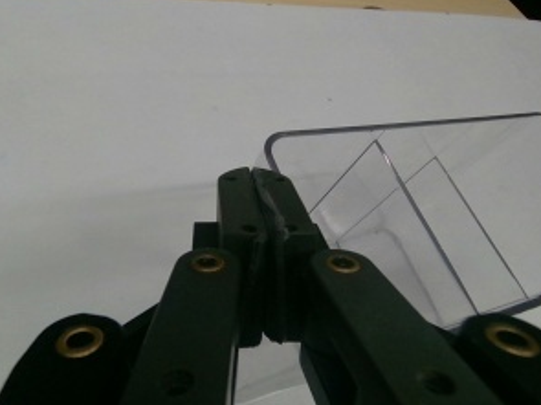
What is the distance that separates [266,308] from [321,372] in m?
0.02

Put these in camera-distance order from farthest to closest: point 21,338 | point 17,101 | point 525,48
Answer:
point 525,48 → point 17,101 → point 21,338

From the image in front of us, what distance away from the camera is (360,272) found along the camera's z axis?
7.6 centimetres

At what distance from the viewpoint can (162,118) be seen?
0.738 feet

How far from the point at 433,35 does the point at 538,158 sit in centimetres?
14.1

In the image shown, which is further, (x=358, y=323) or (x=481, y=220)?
(x=481, y=220)

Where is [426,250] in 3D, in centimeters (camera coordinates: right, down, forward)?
(9.3, 2.9, 25.3)

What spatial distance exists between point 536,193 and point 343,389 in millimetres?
310

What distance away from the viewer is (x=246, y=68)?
27.1cm

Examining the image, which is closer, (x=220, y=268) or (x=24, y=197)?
(x=220, y=268)

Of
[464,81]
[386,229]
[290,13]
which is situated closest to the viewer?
[386,229]

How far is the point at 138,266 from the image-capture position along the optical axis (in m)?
0.18

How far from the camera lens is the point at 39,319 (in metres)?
0.15

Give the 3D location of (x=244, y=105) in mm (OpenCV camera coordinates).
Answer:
(-17, -62, 253)

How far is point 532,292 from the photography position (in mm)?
266

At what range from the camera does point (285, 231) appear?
8.5 cm

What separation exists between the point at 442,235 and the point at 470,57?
0.21m

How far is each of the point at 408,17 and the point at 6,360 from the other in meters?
0.41

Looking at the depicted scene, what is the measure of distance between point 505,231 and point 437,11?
24.5cm

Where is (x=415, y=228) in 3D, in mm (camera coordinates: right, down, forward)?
(88, 16, 258)

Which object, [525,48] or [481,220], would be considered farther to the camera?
[525,48]

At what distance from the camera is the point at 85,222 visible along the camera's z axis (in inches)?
7.02

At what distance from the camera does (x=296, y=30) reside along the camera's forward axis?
0.31 meters
